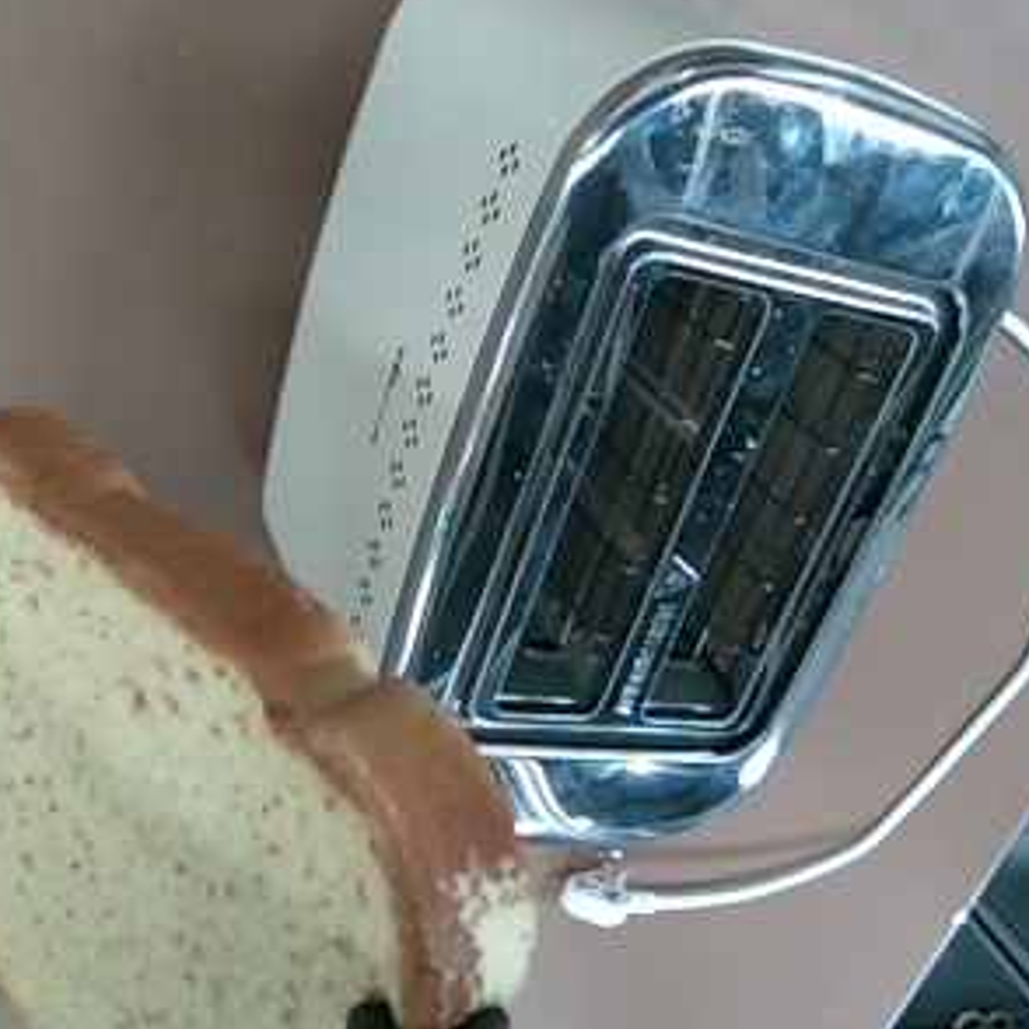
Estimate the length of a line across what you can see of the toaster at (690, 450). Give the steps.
Real span ~ 21.4 cm
Edges: (310, 280), (895, 542)
Span in the image = sqrt((895 - 310)**2 + (542 - 280)**2) = 641 px
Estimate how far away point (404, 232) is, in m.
0.404
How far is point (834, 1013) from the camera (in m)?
0.914
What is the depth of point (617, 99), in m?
0.319
